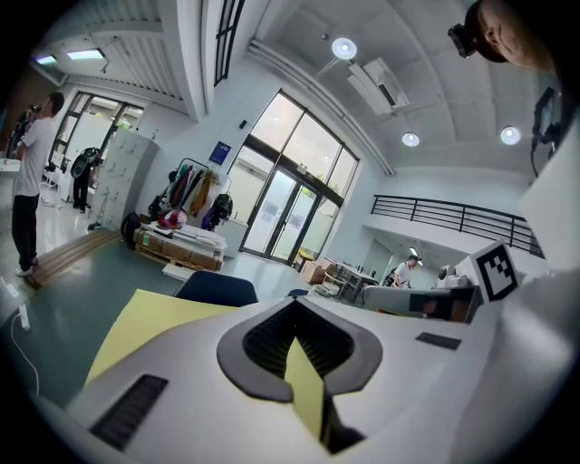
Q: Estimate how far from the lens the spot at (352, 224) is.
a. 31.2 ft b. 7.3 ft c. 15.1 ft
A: c
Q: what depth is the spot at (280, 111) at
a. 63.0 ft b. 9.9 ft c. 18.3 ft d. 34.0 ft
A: b
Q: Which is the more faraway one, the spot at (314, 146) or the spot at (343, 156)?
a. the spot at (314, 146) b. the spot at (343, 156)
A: b
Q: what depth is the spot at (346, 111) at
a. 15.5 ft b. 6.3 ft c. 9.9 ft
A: c
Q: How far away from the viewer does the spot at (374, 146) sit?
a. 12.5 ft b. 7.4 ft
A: a
